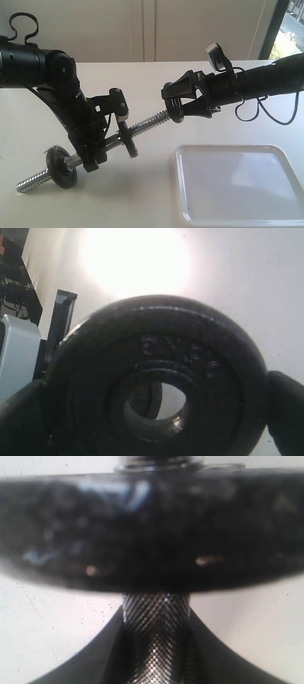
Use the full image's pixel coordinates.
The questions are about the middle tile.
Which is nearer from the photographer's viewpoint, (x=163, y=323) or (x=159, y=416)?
(x=163, y=323)

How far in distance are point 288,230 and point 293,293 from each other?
0.193 ft

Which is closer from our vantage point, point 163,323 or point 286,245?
point 163,323

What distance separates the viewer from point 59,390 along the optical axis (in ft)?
0.308

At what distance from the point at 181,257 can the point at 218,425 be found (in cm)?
29.4

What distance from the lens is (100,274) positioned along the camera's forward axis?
0.598m

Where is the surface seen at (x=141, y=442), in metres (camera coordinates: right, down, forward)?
(-0.004, 0.035, 0.099)

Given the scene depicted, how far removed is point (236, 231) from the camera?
0.285 meters

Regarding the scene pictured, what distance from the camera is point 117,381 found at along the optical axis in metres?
0.094

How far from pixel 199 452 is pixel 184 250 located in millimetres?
303

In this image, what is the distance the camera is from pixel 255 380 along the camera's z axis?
3.76 inches

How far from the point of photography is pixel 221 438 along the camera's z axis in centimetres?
10.0

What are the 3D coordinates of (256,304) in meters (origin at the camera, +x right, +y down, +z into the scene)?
(0.092, -0.033, 0.244)

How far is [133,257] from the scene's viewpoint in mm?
481

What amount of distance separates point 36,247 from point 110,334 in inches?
66.46

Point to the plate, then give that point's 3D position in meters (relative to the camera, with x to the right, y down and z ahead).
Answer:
(207, 381), at (0.019, 0.013, 0.095)

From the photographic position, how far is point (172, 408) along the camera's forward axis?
0.996ft

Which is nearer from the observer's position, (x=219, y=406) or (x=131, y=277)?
(x=219, y=406)
